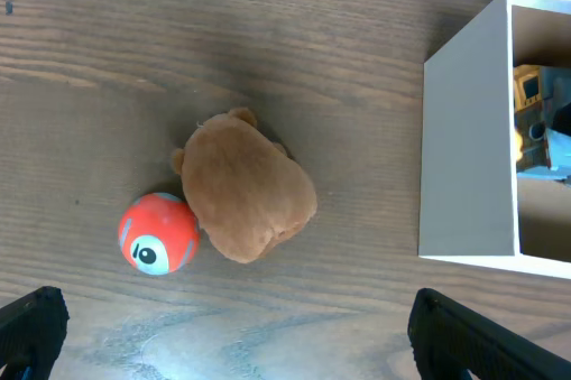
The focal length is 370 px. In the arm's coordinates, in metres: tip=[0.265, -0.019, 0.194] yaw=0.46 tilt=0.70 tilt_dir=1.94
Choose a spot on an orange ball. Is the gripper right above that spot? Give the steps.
Orange ball: at (158, 230)
Going straight down, the gripper lands at: (212, 279)
Offset right in the image ≈ -0.038 m
Offset up in the image ≈ 0.034 m
Image right, in the arm's axes = (cos(yaw), sin(yaw)) = (cos(0.46), sin(0.46)) = (0.896, 0.444)
Image up, in the arm's axes = (-sin(yaw), cos(yaw)) = (-0.444, 0.896)
Move = offset right × image right + offset up × image up = -0.038 × (0.896, 0.444) + 0.034 × (-0.444, 0.896) = (-0.049, 0.014) m
Target = tip + move = (0.265, -0.019) + (-0.049, 0.014) = (0.216, -0.005) m
Length of the move = √((-0.049)² + 0.014²) = 0.051 m
Lined up (within 0.02 m)? 0.051 ≥ 0.02, so no
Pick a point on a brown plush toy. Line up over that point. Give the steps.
Brown plush toy: at (248, 190)
Going straight down, the gripper lands at: (212, 279)
Offset right in the image ≈ 0.019 m
Offset up in the image ≈ 0.057 m
Image right, in the arm's axes = (cos(yaw), sin(yaw)) = (cos(0.46), sin(0.46)) = (0.896, 0.444)
Image up, in the arm's axes = (-sin(yaw), cos(yaw)) = (-0.444, 0.896)
Move = offset right × image right + offset up × image up = 0.019 × (0.896, 0.444) + 0.057 × (-0.444, 0.896) = (-0.008, 0.060) m
Target = tip + move = (0.265, -0.019) + (-0.008, 0.060) = (0.257, 0.041) m
Length of the move = √((-0.008)² + 0.060²) = 0.061 m
Already lined up (within 0.02 m)? 0.061 ≥ 0.02, so no
